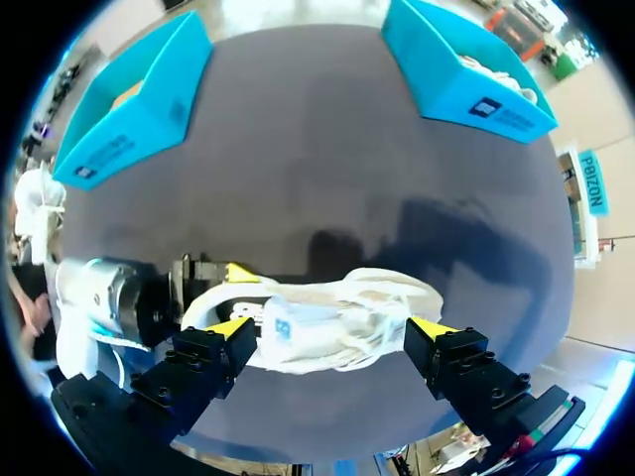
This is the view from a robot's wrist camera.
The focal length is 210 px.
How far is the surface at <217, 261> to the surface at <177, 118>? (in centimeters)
24
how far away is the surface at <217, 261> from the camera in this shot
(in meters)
0.25
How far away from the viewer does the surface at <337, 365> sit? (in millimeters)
169
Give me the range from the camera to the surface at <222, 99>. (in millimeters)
261
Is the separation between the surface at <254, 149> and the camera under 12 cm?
No
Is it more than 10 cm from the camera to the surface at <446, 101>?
Yes
